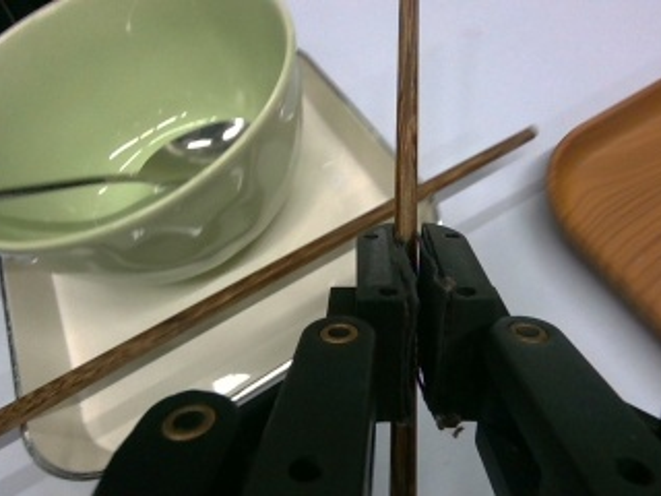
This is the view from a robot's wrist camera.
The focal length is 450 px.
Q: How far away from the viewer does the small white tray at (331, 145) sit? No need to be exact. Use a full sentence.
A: As far as I can tell, the small white tray at (331, 145) is 20 cm from the camera.
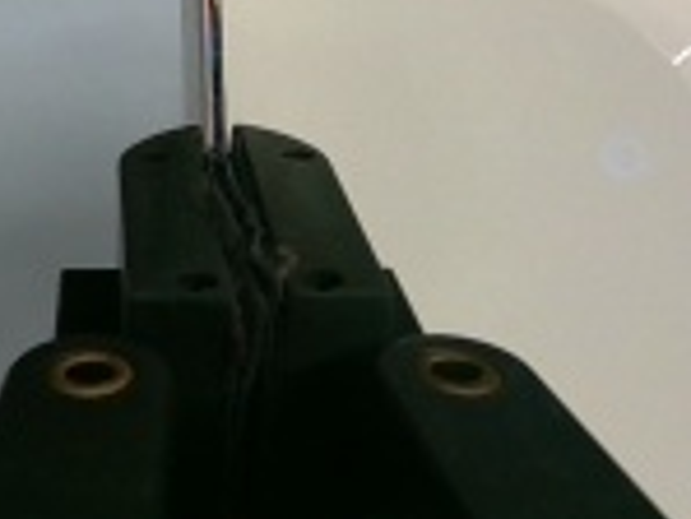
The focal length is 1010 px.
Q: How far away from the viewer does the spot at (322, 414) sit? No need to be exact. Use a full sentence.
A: As far as I can tell, the spot at (322, 414) is 8 cm from the camera.
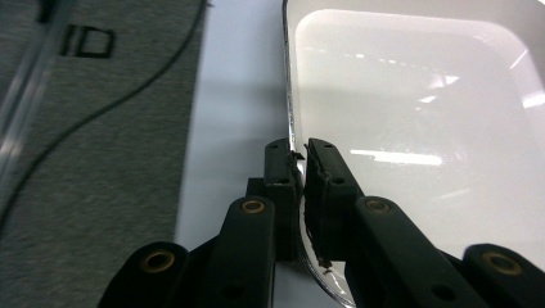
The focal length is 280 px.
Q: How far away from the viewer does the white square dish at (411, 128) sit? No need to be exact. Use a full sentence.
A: As far as I can tell, the white square dish at (411, 128) is 12 cm from the camera.
